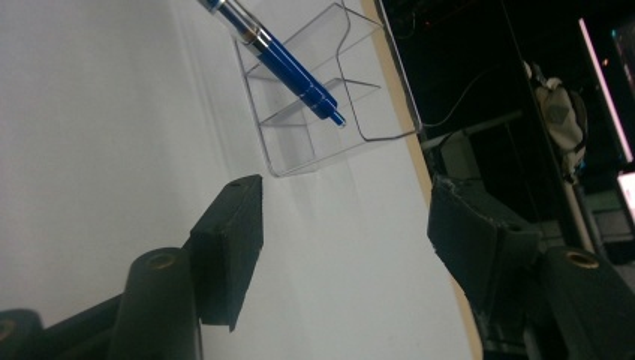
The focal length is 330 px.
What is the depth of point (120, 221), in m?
0.165
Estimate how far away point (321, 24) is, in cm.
19.9
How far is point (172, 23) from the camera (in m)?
0.222
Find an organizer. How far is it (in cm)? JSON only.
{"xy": [304, 143], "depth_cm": 22.6}
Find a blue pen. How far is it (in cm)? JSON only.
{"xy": [241, 21], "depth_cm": 12.9}
